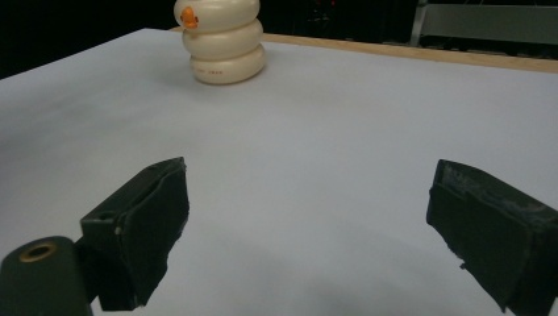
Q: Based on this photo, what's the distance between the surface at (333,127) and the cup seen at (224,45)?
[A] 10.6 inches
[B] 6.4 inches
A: B
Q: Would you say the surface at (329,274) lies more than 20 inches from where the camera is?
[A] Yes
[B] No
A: B
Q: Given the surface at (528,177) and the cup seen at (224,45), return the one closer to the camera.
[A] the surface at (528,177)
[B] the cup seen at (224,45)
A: A
